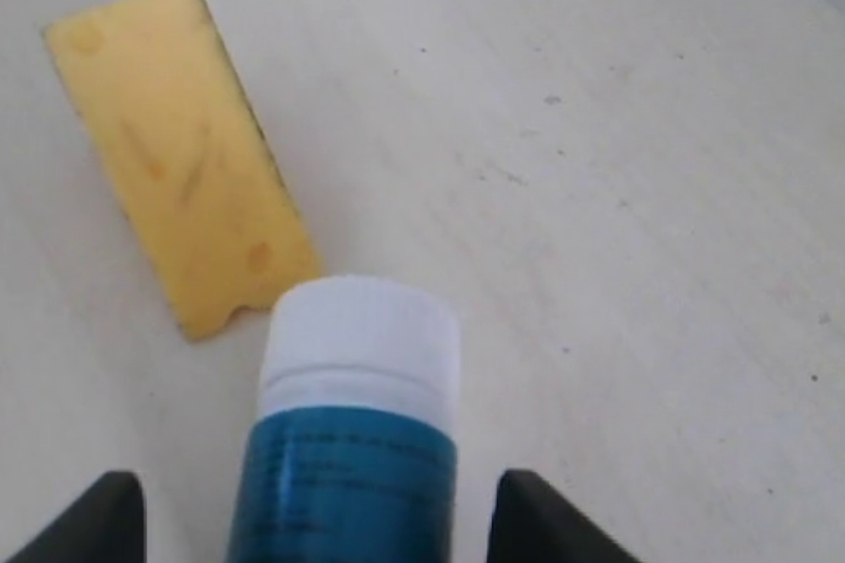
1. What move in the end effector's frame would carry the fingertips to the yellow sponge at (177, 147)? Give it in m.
It's 0.029 meters to the left, 0.044 meters up and 0.070 meters forward in the gripper's frame.
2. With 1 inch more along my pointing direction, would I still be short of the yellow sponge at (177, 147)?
yes
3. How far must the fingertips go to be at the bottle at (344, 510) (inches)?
Approximately 0.5 inches.
